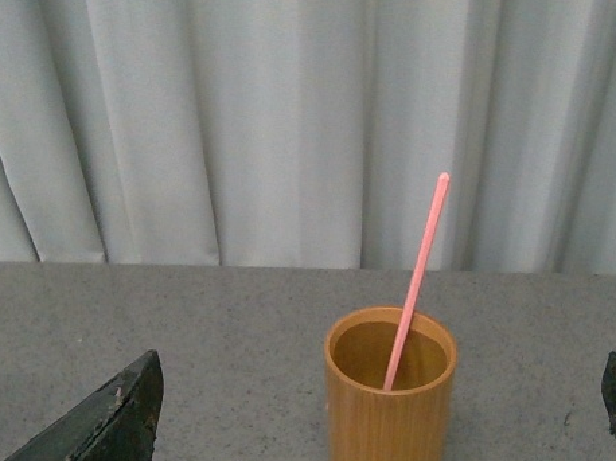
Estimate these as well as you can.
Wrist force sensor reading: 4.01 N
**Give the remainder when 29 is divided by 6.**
5

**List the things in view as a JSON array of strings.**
["orange-brown cup", "pink stick", "grey surface", "pale grey curtain", "dark gripper fingers"]

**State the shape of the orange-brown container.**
Cylindrical, with an open top

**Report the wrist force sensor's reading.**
4.01 N

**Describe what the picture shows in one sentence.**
A thin pink stick leans in an orange-brown cup on a grey surface, with a pale curtain behind and dark gripper fingers at the edges.

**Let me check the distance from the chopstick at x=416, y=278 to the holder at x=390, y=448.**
4.3 inches

